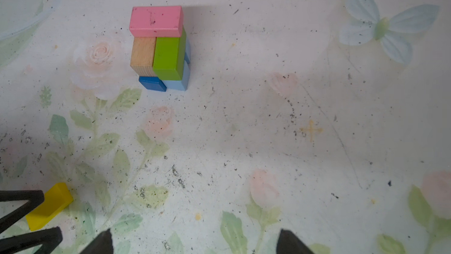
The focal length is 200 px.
**Tell me which way, left or right, the TCP should go for the yellow brick at x=49, y=206.**
Left.

**Estimate the camera's range to the yellow brick at x=49, y=206. Roughly is fine.**
276 mm.

